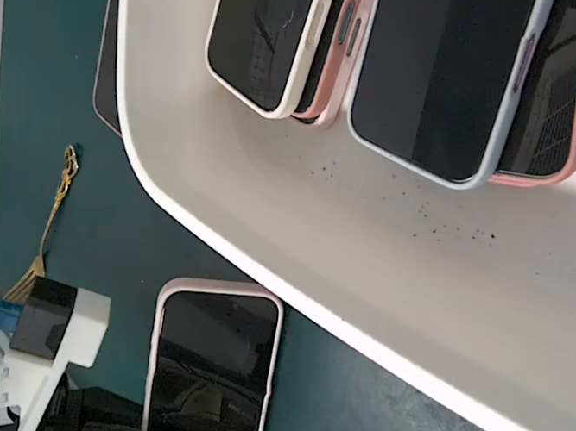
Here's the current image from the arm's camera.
Q1. How far is the point at (x=476, y=301) from me, looking through this camera? Use a full sentence.
A1. The point at (x=476, y=301) has a depth from the camera of 25.1 cm.

Q2. How far is the point at (x=141, y=239) from me, looking through this camera? Use a full sentence.
A2. The point at (x=141, y=239) has a depth from the camera of 45.7 cm.

Q3. How far is the point at (x=134, y=132) from me, looking through this camera? Use a full sentence.
A3. The point at (x=134, y=132) has a depth from the camera of 31.0 cm.

Q4. How far is the point at (x=499, y=112) from me, looking through this camera? Use a full sentence.
A4. The point at (x=499, y=112) has a depth from the camera of 22.1 cm.

Q5. How far is the point at (x=154, y=266) from me, looking through this camera? Use a full sentence.
A5. The point at (x=154, y=266) has a depth from the camera of 44.8 cm.

Q6. How far is the point at (x=346, y=36) from me, looking through this camera? Use a full sentence.
A6. The point at (x=346, y=36) has a depth from the camera of 28.0 cm.

